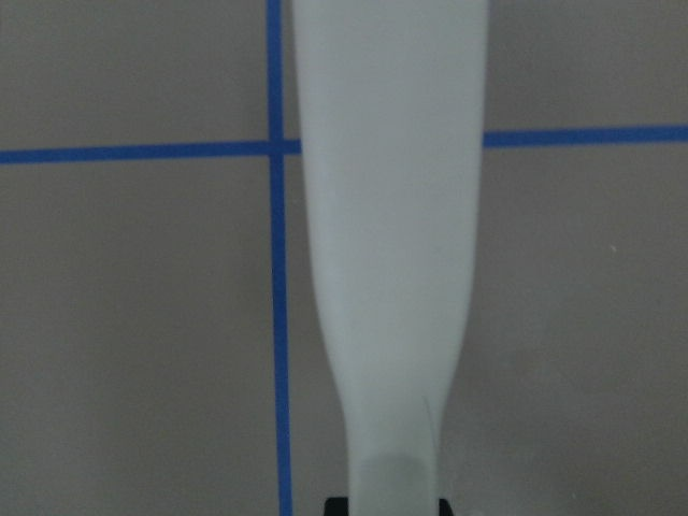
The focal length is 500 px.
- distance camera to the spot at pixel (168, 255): 328 mm.
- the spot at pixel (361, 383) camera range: 129 mm.
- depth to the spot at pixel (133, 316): 343 mm.
